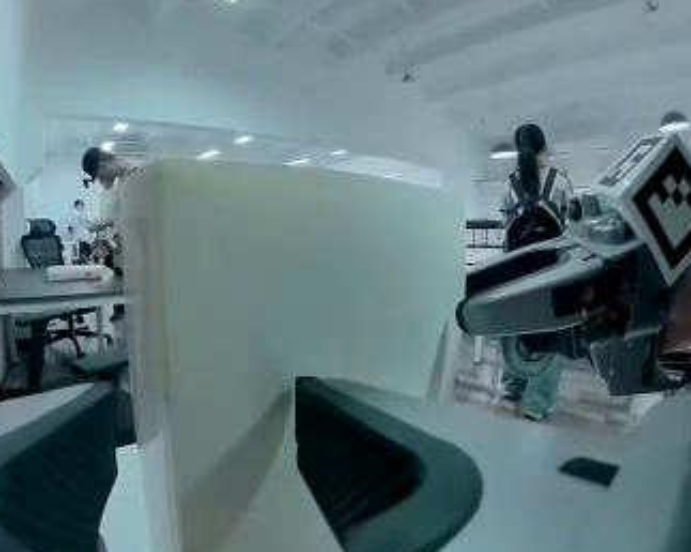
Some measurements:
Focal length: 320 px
Query: Could you estimate how far the slab at pixel column 279, row 328 is from the camera? Round it.
Result: 10 cm.
Query: need distance the slab at pixel column 279, row 328 to the point at column 172, row 304
Round it.
Result: 4 cm.
Query: From this vantage point, how far off is the point at column 16, row 114? Round it.
Result: 127 cm.
Query: Need depth of the point at column 150, row 105 from the camera. Round it.
Result: 241 cm.
